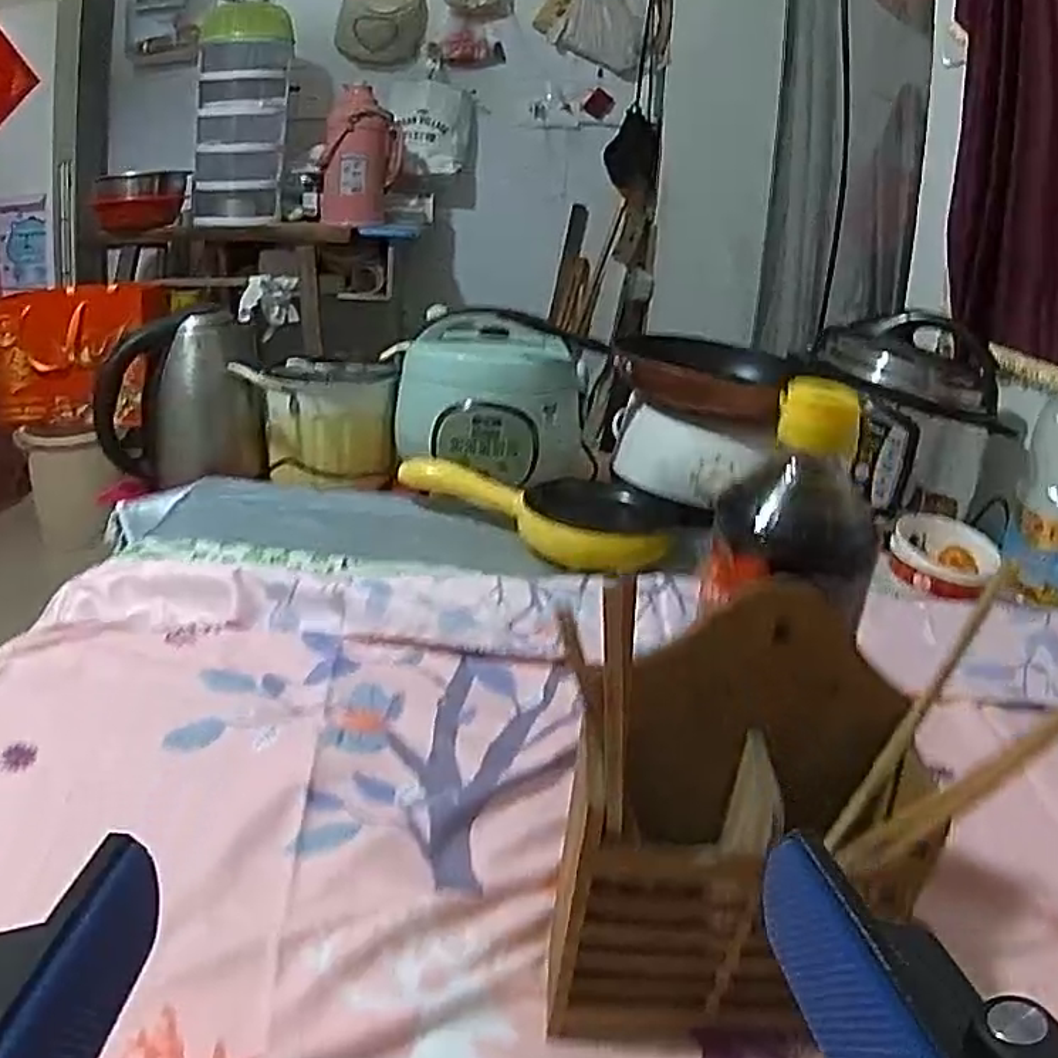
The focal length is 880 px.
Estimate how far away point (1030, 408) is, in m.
0.911
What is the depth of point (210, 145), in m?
1.894
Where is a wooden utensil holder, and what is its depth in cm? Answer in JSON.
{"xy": [645, 960], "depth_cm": 32.8}
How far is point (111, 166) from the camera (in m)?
2.237
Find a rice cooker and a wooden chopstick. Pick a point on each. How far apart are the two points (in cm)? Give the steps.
Rice cooker: pixel (487, 389), depth: about 92.6 cm
Wooden chopstick: pixel (905, 730), depth: about 32.8 cm
Difference across the image: about 32.9 cm
Depth difference = 92.6 - 32.8 = 59.8 cm
Straight-line distance = sqrt(difference across the image^2 + depth difference^2) = sqrt(32.9^2 + 59.8^2) = 68.3 cm
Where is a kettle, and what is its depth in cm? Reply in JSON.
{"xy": [203, 415], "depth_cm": 98.4}
